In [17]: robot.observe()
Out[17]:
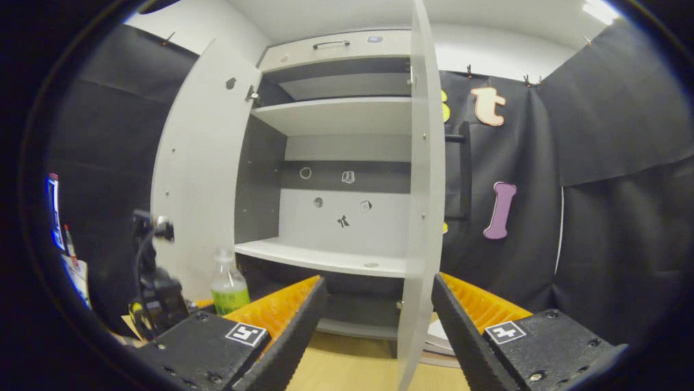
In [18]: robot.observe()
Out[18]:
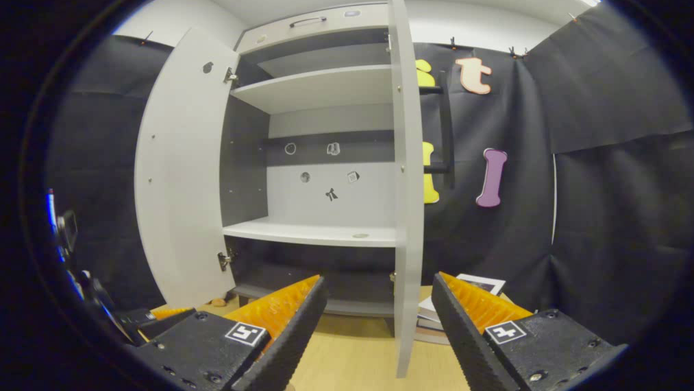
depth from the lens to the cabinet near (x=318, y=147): 73.5 cm
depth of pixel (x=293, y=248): 82.4 cm
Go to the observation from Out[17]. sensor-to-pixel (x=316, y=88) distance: 68.3 cm
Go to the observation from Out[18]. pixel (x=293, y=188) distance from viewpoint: 76.2 cm
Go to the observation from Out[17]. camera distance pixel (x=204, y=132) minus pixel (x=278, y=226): -39.1 cm
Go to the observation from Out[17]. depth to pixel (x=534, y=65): 82.1 cm
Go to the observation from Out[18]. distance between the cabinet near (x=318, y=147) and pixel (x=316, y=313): 67.7 cm
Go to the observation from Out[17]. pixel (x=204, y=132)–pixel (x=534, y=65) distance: 188.6 cm
